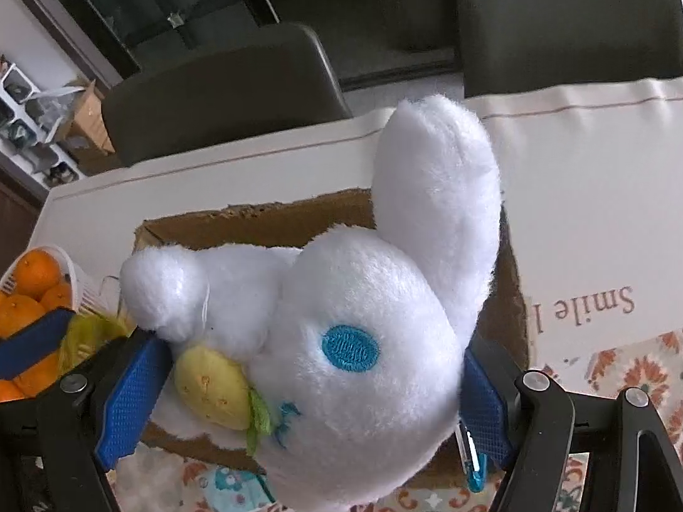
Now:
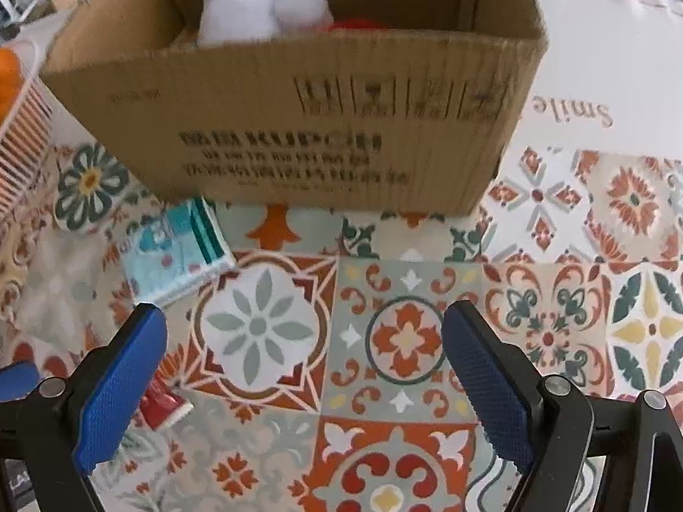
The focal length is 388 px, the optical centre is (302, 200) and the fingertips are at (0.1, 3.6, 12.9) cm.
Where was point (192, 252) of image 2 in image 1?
[259, 494]
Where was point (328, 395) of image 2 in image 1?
out of view
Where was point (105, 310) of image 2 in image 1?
out of view
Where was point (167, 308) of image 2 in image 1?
out of view
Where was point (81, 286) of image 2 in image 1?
[168, 494]
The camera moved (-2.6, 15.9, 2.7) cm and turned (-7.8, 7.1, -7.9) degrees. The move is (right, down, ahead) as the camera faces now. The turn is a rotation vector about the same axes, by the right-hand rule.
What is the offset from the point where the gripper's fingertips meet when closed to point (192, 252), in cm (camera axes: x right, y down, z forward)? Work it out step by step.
Same point in image 1: (259, 494)
Lens distortion: too large to triangulate
Estimated depth ≈ 23.6 cm
Right of the camera ≈ -7.0 cm
Down from the camera ≈ 3.3 cm
From the fingertips = (right, down, depth) − fingertips = (-7.0, 3.3, 23.6) − (0.1, 3.6, 12.9) = (-7.1, -0.3, 10.7) cm
Would the fingertips close on that exact spot? no
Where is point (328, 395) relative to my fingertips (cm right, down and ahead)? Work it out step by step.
Same point in image 1: out of view, so can't triangulate
Estimated depth ≈ 20.8 cm
Right of the camera ≈ 1.5 cm
Down from the camera ≈ 11.5 cm
From the fingertips = (right, down, depth) − fingertips = (1.5, 11.5, 20.8) − (0.1, 3.6, 12.9) = (1.4, 7.9, 7.9) cm
Would the fingertips close on that exact spot? no
